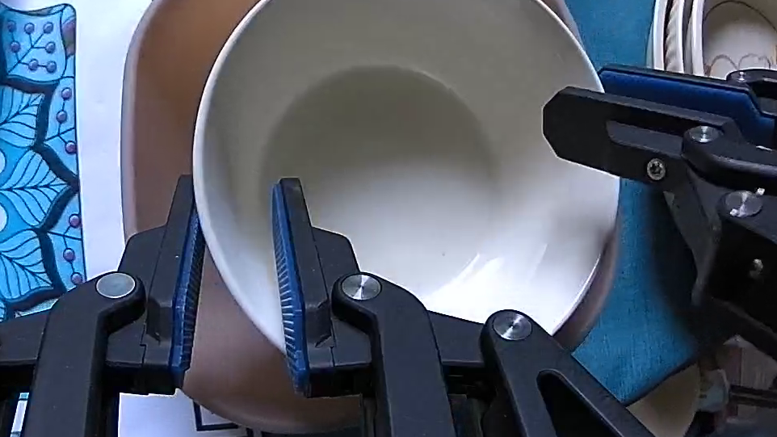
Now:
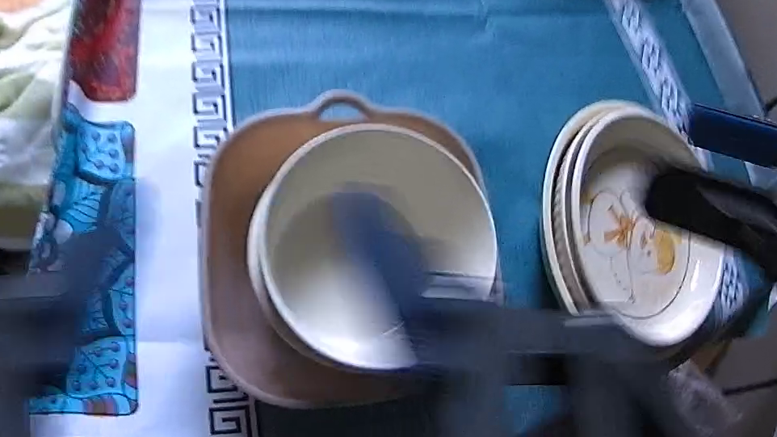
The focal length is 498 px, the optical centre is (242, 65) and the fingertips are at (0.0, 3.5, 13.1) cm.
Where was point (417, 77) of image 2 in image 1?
out of view
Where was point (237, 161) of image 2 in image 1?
[181, 23]
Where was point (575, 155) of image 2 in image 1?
out of view
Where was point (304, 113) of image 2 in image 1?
out of view
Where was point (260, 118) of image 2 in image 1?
out of view
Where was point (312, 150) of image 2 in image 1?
out of view
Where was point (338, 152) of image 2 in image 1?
out of view
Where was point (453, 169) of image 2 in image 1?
[525, 4]
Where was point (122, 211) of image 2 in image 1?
[60, 123]
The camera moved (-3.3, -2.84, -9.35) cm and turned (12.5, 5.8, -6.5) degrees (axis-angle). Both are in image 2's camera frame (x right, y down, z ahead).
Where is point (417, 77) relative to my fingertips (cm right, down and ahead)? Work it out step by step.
In image 1: out of view, so can't triangulate
Estimated depth: about 35.0 cm
Right of the camera: about 12.9 cm
Down from the camera: about 0.9 cm
Offset = (right, down, depth) - fingertips = (12.9, 0.9, 35.0) - (0.0, 3.5, 13.1) = (12.9, -2.6, 21.9) cm
Between the fingers? no
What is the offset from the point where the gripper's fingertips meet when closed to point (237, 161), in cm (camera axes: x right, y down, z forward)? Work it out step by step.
In image 1: (181, 23)
Lens distortion: small
Corrected for the turn = (181, 23) rotated by (-12.5, -5.8, 6.5) degrees = (128, 122)
Disparity in x = 128 - 237 = -109 px
Pixels from centre = 128 - 242 = -114 px
Depth = (focal length * move right - pixels from centre * move ahead) / disparity = (498 * (-3.3) - (-114) * (-9.35)) / (-109) = (-1643.4 - 1065.9) / (-109) = -2709.3 / (-109) = 24.9 cm
Right of the camera = (x - centre x) * depth / focal length = (237 - 242) * 24.9 / 498 = -0.2 cm
Down from the camera = (y - centre y) * depth / focal length = (161 - 65) * 24.9 / 498 = 4.8 cm
Offset = (right, down, depth) - fingertips = (-0.2, 4.8, 24.9) - (0.0, 3.5, 13.1) = (-0.2, 1.3, 11.8) cm
Between the fingers? no
